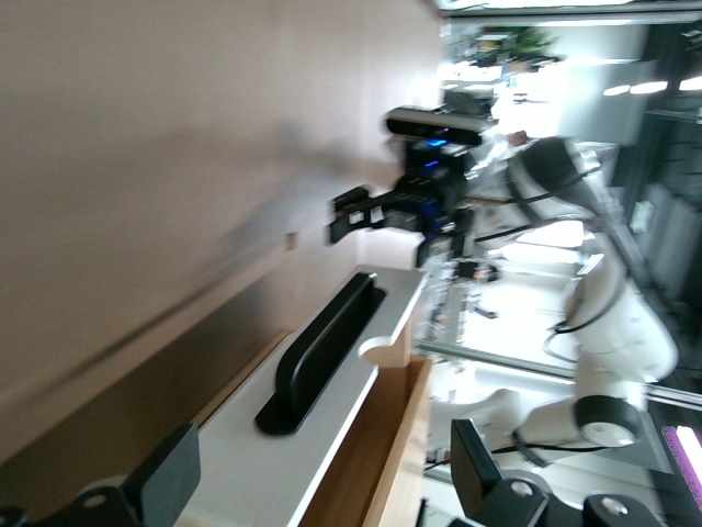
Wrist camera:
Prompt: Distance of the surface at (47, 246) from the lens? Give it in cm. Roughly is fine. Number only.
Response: 26

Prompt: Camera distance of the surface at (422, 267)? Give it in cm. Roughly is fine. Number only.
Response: 55

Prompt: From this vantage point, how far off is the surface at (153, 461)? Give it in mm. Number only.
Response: 122

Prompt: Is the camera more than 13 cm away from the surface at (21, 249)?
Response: Yes

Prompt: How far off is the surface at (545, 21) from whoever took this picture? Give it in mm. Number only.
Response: 1189

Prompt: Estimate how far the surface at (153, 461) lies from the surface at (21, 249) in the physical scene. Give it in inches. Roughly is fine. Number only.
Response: 8

